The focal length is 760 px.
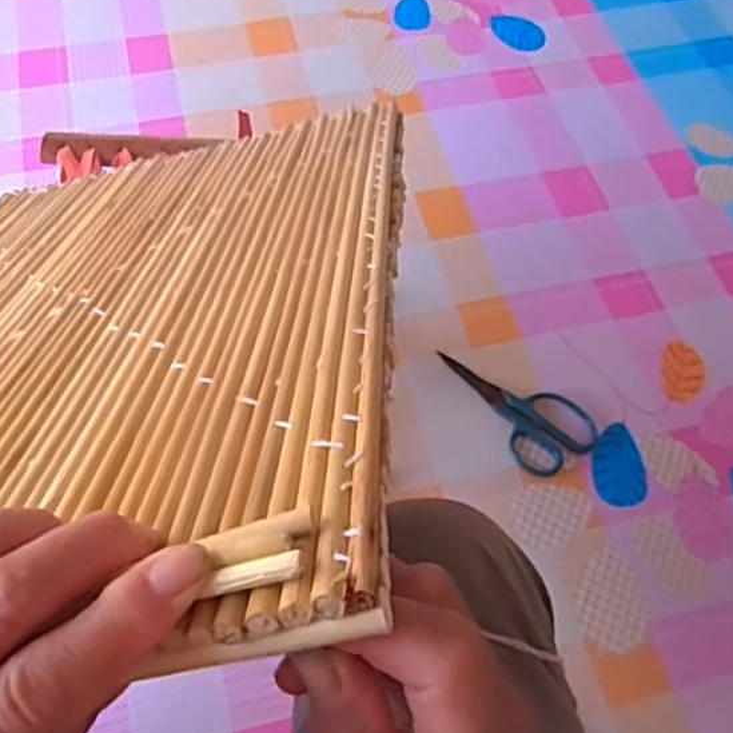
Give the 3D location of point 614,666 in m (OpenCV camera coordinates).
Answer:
(0.218, 0.264, 0.728)

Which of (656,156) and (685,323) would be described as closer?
(685,323)

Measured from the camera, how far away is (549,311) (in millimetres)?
890

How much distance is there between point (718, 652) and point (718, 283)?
15.76 inches

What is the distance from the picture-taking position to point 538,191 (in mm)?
956

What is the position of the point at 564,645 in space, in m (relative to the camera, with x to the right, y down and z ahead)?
(0.178, 0.252, 0.742)

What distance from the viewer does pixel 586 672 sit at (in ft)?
2.398

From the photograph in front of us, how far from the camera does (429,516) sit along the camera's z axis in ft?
1.220

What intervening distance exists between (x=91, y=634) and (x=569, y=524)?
0.663 m

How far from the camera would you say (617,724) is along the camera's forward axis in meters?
0.711

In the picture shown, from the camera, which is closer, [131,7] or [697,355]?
[697,355]

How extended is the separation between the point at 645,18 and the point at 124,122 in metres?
0.754

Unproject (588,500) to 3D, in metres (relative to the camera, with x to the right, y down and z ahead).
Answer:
(0.218, 0.129, 0.794)

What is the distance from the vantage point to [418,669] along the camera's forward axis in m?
0.197

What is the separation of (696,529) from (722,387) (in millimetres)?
159

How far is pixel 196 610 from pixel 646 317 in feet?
2.613

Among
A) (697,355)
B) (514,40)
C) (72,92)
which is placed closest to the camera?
(697,355)

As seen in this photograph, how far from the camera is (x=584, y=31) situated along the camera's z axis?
1.074 meters

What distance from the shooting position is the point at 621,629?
74.3cm

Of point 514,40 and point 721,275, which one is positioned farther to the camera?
point 514,40

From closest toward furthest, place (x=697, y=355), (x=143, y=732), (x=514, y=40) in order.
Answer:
(x=143, y=732)
(x=697, y=355)
(x=514, y=40)

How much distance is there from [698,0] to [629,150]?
1.098 ft

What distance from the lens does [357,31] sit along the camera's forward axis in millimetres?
1058
